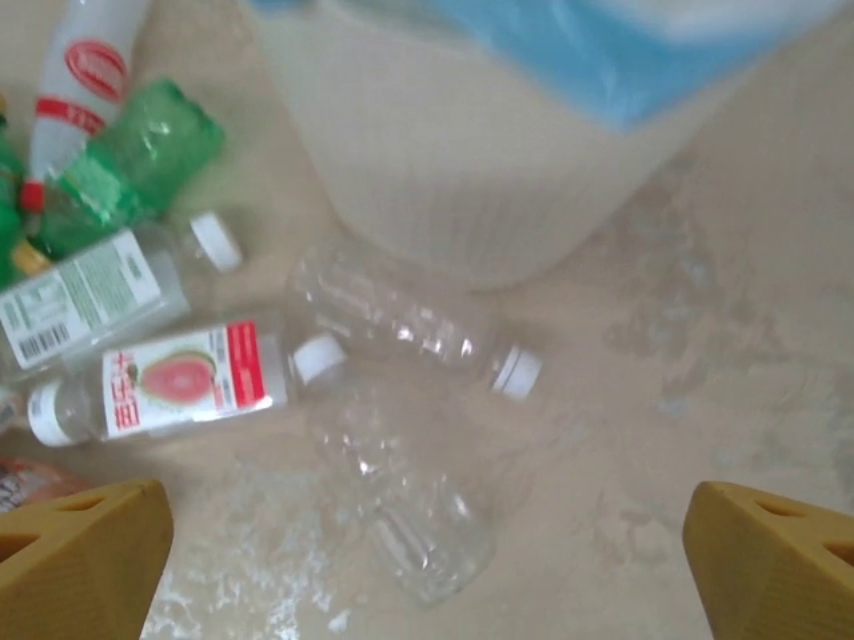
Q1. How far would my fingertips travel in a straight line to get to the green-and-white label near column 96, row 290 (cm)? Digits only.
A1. 32

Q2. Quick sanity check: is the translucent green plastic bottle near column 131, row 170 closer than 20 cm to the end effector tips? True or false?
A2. False

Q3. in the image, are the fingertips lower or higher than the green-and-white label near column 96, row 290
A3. Lower

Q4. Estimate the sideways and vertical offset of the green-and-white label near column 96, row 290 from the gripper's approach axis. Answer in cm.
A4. left 21, then down 6

